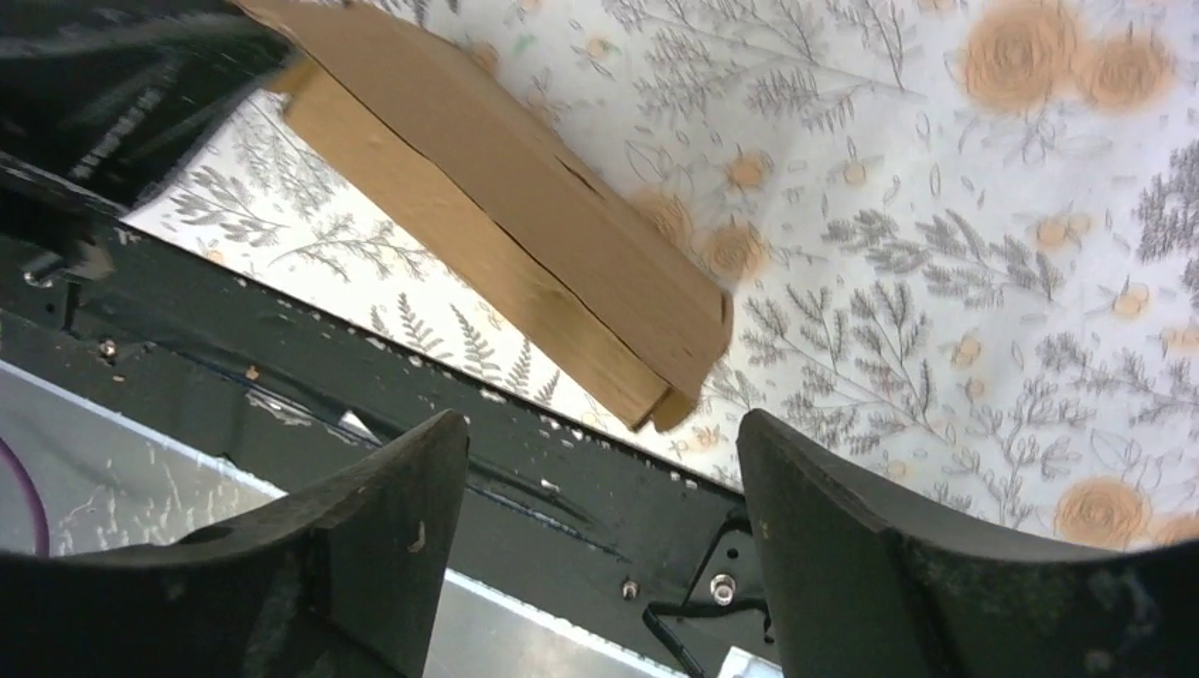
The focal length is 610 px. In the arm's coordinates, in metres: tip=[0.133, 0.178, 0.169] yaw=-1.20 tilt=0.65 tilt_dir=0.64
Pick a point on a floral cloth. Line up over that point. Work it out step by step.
Floral cloth: pixel (914, 161)
Going straight down, the gripper lands at: (670, 300)
Error right in the picture ≈ 0.108 m
Error up in the picture ≈ 0.066 m
Picture right, in the arm's axes = (cos(yaw), sin(yaw)) = (cos(-1.20), sin(-1.20)) = (0.362, -0.932)
Picture up, in the arm's axes = (-sin(yaw), cos(yaw)) = (0.932, 0.362)
Move = error right * picture right + error up * picture up = 0.108 * (0.362, -0.932) + 0.066 * (0.932, 0.362) = (0.101, -0.077) m
New position = tip + move = (0.133, 0.178) + (0.101, -0.077) = (0.234, 0.101) m
Distance to move = sqrt(0.101^2 + (-0.077)^2) = 0.127 m
Lined up to begin with (within 0.02 m)? 0.127 >= 0.02, so no
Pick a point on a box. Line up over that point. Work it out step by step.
Box: pixel (398, 109)
Going straight down, the gripper lands at: (670, 300)
Error right in the picture ≈ -0.069 m
Error up in the picture ≈ 0.078 m
Picture right, in the arm's axes = (cos(yaw), sin(yaw)) = (cos(-1.20), sin(-1.20)) = (0.362, -0.932)
Picture up, in the arm's axes = (-sin(yaw), cos(yaw)) = (0.932, 0.362)
Move = error right * picture right + error up * picture up = -0.069 * (0.362, -0.932) + 0.078 * (0.932, 0.362) = (0.048, 0.093) m
New position = tip + move = (0.133, 0.178) + (0.048, 0.093) = (0.181, 0.271) m
Distance to move = sqrt(0.048^2 + 0.093^2) = 0.105 m
Lined up to begin with (within 0.02 m)? 0.105 >= 0.02, so no
